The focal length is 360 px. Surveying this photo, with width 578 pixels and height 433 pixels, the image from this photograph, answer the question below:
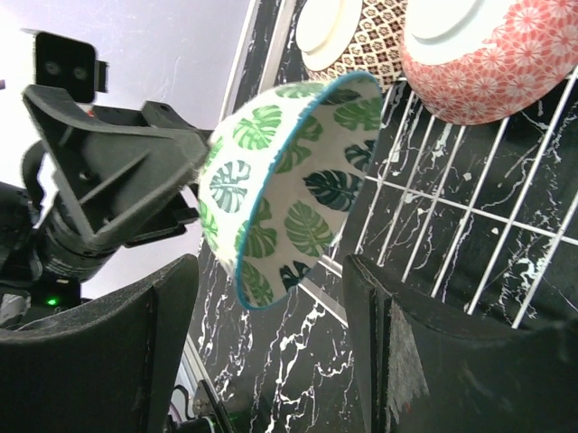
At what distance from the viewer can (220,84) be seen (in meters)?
0.682

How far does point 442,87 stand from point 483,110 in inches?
1.14

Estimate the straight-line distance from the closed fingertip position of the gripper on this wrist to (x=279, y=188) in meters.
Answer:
0.073

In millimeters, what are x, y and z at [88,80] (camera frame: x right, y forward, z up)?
(-144, 252, 100)

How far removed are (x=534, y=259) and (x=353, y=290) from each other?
0.175 metres

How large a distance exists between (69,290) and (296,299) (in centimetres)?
25.0

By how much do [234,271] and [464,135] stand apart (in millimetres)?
238

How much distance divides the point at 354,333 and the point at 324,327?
27.9 centimetres

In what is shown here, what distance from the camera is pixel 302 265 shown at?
0.212 metres

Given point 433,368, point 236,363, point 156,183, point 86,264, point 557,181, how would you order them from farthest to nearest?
1. point 236,363
2. point 86,264
3. point 557,181
4. point 156,183
5. point 433,368

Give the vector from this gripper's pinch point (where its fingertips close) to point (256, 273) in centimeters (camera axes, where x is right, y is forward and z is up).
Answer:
(-1.0, 4.1, -1.2)

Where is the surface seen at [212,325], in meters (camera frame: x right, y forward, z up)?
(-0.139, 0.639, -0.190)

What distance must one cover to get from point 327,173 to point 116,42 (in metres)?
0.544

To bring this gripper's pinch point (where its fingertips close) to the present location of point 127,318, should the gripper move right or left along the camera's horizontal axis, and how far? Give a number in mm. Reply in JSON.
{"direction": "left", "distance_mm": 29}

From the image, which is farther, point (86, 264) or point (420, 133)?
point (420, 133)

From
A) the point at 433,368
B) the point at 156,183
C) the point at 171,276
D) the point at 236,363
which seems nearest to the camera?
the point at 433,368

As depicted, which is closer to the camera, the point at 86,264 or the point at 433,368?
the point at 433,368

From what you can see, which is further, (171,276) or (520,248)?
(520,248)

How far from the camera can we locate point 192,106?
0.673 meters

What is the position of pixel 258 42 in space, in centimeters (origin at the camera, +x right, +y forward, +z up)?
(-5.5, 62.2, 31.2)

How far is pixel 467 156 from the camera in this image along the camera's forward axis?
0.281 m

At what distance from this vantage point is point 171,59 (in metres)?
0.626

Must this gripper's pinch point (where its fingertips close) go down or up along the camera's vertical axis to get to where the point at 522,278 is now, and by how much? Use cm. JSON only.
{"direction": "down", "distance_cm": 2.3}

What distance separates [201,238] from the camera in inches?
29.13

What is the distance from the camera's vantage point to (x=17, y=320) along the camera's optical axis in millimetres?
262

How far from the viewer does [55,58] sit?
0.229 metres

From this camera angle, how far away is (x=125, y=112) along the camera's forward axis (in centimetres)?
25.5
